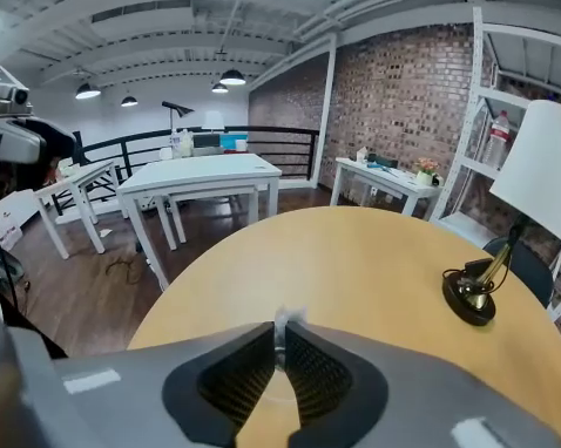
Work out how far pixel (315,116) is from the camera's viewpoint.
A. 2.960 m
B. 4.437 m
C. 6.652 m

A

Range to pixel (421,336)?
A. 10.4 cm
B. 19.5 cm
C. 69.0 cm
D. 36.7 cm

B

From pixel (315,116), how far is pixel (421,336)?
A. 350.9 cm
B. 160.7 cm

A

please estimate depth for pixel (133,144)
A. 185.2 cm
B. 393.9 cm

B

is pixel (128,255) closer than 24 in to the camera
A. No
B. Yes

A

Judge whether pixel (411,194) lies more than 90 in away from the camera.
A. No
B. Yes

A

